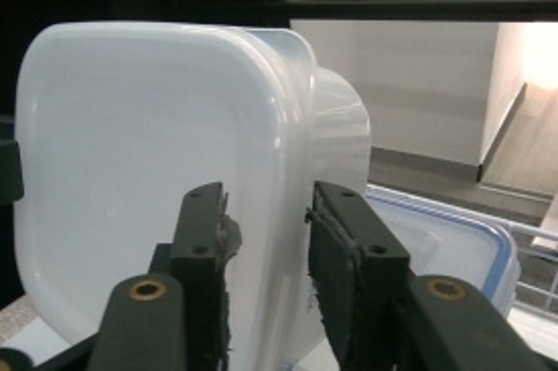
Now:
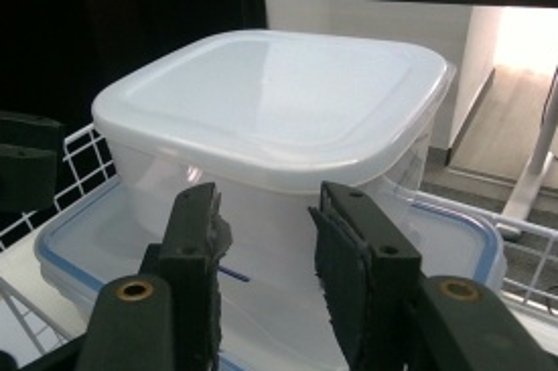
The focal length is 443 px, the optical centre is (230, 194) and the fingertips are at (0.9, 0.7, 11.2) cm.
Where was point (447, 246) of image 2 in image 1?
[464, 253]
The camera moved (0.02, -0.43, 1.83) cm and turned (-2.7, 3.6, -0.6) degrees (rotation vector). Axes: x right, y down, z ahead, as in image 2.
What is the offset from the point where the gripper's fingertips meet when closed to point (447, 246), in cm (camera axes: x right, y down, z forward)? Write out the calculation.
Same point in image 1: (464, 253)
Lens distortion: small
With the camera's turn undone = (464, 253) rotated by (2.7, -3.6, 0.6) degrees = (428, 233)
Parallax in x = 428 − 447 = -19 px
Pixels from centre = 428 − 230 = 198 px
Depth = (focal length × move right − pixels from centre × move ahead) / parallax = (443 × 0.02 − 198 × 1.83) / (-19) = (8.86 − 362.34) / (-19) = -353.48 / (-19) = 18.6 cm
Right of the camera = (x − centre x) × depth / focal length = (447 − 230) × 18.6 / 443 = 9.1 cm
Down from the camera = (y − centre y) × depth / focal length = (246 − 194) × 18.6 / 443 = 2.2 cm
Offset = (right, down, depth) − fingertips = (9.1, 2.2, 18.6) − (0.9, 0.7, 11.2) = (8.2, 1.5, 7.4) cm
Between the fingers? no
